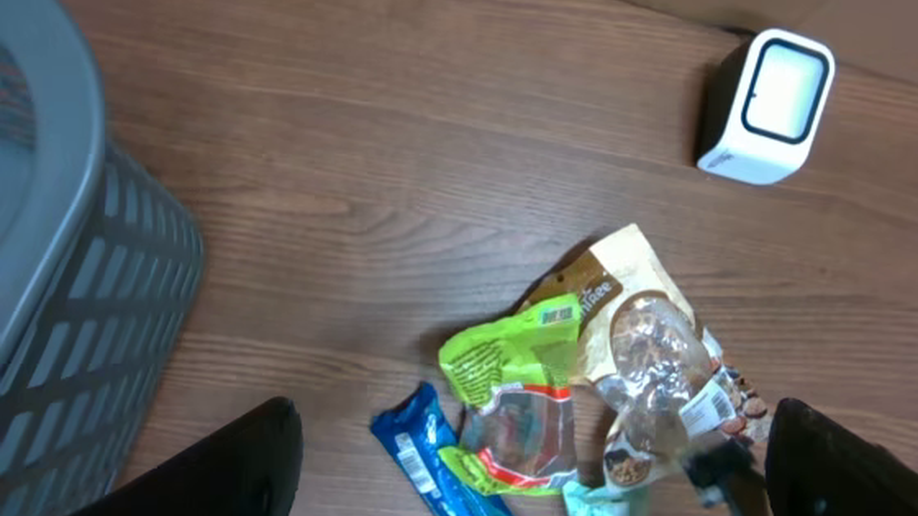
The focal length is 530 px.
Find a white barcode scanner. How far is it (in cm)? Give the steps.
Position in the image: (771, 86)
Edges: (739, 178), (788, 32)
Size in the image = √((788 − 739)² + (178 − 32)²) = 154 px
Physical size ≈ 13.6 cm
Depth = focal length × physical size / size in the image = 530 × 13.6 / 154 = 46.8 cm
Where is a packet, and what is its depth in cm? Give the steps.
Position in the image: (508, 359)
Edges: (510, 318), (510, 492)
Size in the image = 492 − 318 = 174 px
Physical size ≈ 13.6 cm
Depth = focal length × physical size / size in the image = 530 × 13.6 / 174 = 41.4 cm
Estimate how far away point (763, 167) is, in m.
0.497
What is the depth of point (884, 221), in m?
0.572
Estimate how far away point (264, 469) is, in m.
0.081
